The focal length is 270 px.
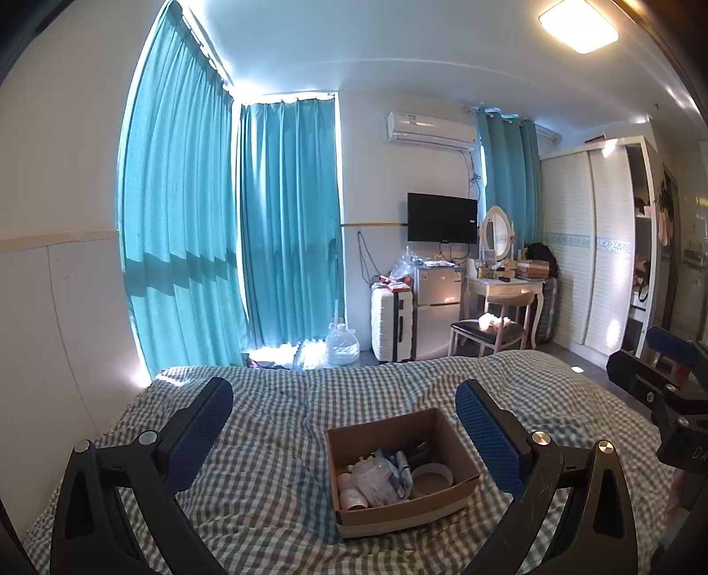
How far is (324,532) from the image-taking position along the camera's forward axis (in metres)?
0.31

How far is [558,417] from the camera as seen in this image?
1.417 ft

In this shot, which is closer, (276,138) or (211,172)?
(211,172)

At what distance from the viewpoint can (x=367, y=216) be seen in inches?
92.20

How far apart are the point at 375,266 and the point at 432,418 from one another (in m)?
2.04

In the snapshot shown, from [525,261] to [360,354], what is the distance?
1.85 metres

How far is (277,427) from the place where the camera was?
1.860 feet

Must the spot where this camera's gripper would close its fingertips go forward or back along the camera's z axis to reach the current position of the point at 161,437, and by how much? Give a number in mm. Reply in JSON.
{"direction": "back", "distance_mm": 66}

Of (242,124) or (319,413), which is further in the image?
(242,124)

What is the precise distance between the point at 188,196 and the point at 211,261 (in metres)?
0.49

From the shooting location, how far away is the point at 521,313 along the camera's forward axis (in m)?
2.43

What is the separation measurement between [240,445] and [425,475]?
1.195 feet

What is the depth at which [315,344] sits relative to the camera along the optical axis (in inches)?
86.51

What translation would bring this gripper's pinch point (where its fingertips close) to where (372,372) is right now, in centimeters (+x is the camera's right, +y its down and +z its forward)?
(8.9, 17.6, 67.8)

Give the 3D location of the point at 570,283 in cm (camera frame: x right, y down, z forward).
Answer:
(235.1, -20.5, 209.5)

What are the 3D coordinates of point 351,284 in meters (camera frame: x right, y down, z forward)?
(0.069, -0.171, 2.478)

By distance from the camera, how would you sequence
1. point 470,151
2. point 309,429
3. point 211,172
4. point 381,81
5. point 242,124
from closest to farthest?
point 309,429
point 211,172
point 381,81
point 242,124
point 470,151

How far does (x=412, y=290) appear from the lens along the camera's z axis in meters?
2.19

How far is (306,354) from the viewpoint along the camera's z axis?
6.857ft

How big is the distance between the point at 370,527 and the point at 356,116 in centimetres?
276.0

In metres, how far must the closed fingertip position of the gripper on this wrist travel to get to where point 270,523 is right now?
0.34

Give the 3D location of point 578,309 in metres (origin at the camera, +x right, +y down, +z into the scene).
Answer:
(2.378, 0.064, 1.998)

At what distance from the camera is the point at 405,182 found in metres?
2.28

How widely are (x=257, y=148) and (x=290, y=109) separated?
20.32 inches

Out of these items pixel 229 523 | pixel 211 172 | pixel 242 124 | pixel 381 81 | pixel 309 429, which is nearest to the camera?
pixel 229 523

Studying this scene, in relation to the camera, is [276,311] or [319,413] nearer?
[319,413]

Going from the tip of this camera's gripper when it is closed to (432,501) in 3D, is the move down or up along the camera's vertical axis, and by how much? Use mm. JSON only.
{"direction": "down", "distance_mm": 247}
